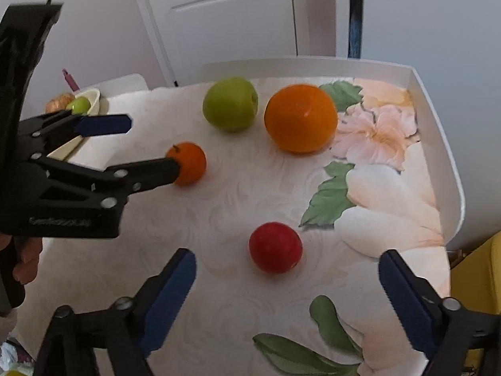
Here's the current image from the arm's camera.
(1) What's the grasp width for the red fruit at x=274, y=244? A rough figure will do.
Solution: about 3 cm
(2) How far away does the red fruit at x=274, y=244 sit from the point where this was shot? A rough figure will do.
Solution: about 14 cm
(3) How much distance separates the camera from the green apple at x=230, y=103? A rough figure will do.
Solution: about 21 cm
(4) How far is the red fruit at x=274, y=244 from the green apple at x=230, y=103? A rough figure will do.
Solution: about 13 cm
